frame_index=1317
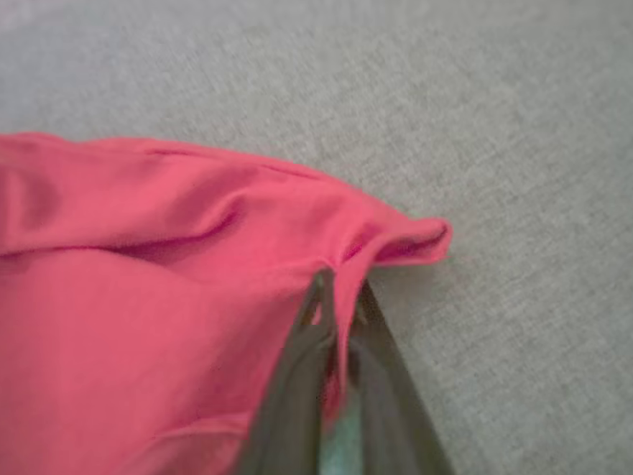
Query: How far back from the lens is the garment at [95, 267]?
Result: 4.6 inches
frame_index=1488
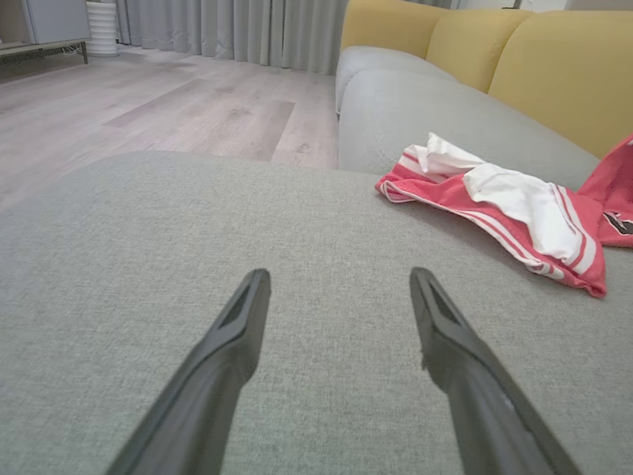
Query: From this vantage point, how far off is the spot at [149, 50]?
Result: 126.3 inches
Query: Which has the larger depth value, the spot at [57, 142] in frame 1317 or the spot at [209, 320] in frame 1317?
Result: The spot at [57, 142] in frame 1317
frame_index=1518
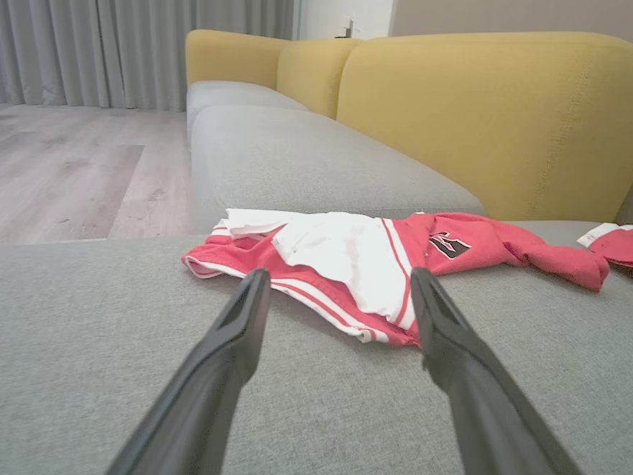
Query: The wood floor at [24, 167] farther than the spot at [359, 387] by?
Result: 55.0 inches
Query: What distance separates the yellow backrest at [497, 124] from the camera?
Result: 28.8 inches
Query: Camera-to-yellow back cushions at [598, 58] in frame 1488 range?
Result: 34.1 inches
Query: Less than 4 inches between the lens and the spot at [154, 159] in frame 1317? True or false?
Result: False
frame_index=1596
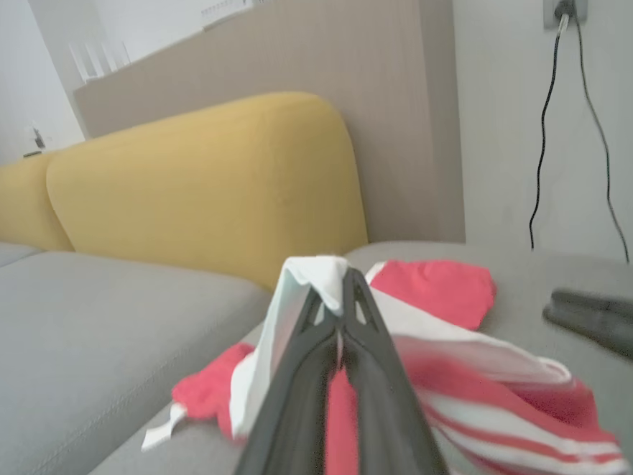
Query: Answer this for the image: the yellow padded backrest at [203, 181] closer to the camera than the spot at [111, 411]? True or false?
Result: False
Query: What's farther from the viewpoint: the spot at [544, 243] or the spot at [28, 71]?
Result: The spot at [28, 71]
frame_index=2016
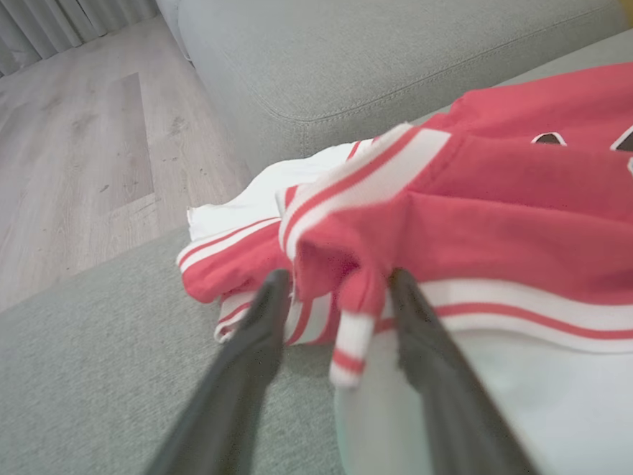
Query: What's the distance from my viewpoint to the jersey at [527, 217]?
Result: 4.4 inches
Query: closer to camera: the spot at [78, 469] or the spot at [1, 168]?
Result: The spot at [78, 469]
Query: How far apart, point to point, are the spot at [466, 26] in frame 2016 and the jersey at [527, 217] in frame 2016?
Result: 16.7 inches
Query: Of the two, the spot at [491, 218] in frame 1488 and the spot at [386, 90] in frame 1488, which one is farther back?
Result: The spot at [386, 90] in frame 1488
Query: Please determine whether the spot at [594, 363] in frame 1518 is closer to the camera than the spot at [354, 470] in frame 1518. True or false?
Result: False
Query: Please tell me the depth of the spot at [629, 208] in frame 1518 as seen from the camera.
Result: 28.9 inches
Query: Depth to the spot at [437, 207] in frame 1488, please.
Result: 12.0 inches
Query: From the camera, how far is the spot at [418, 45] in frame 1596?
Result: 27.6 inches
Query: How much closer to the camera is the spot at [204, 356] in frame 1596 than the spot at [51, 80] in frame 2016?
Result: 63.8 inches
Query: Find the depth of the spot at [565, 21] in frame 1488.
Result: 41.6 inches
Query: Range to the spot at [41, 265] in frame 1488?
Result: 9.1 inches
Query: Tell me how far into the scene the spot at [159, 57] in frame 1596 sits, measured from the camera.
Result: 44.3 inches
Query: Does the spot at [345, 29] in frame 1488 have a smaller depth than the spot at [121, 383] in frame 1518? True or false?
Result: False
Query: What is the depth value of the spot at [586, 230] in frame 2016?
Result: 4.3 inches
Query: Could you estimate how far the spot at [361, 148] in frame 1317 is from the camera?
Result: 5.2 inches
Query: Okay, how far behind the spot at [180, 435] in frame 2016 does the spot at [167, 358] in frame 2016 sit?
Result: 4.2 inches
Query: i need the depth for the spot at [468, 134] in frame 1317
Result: 5.1 inches
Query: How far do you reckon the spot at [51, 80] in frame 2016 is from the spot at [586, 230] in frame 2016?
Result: 112.0 inches
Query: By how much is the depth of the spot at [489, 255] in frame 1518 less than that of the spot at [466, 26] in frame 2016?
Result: 4.0 inches
